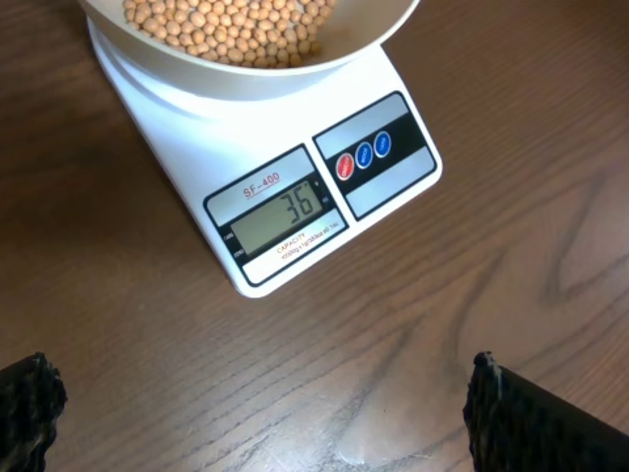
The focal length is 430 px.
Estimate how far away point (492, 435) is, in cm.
8.6
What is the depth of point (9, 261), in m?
0.216
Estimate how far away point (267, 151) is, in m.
0.234
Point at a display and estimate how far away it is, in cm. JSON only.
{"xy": [281, 215], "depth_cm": 23.4}
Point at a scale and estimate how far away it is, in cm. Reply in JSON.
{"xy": [295, 165], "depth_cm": 23.7}
